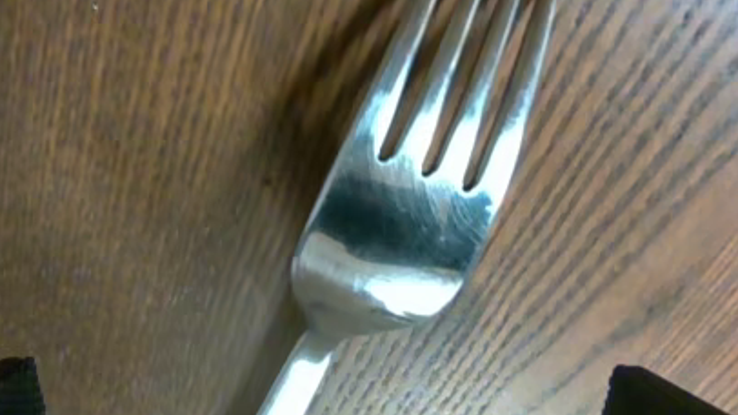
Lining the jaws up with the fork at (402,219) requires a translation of 0.01 m right and 0.03 m up.
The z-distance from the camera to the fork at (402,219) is 0.09 m.
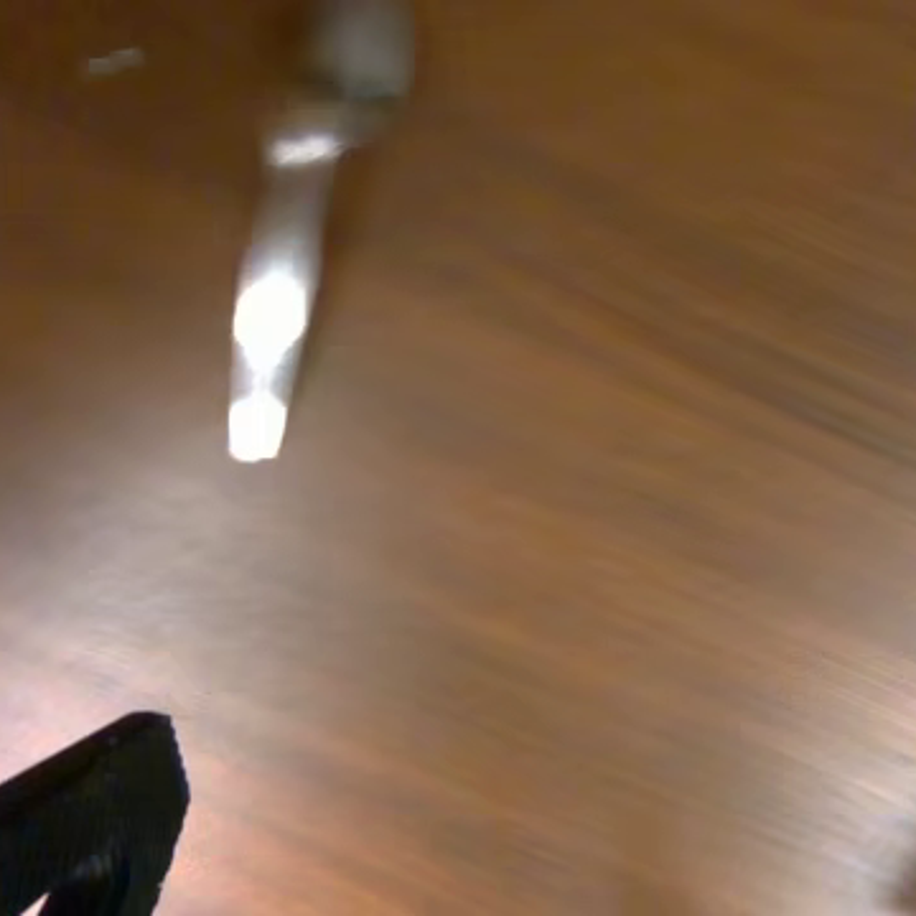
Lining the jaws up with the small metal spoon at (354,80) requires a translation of 0.06 m left and 0.07 m up.
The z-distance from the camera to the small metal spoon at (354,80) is 0.21 m.
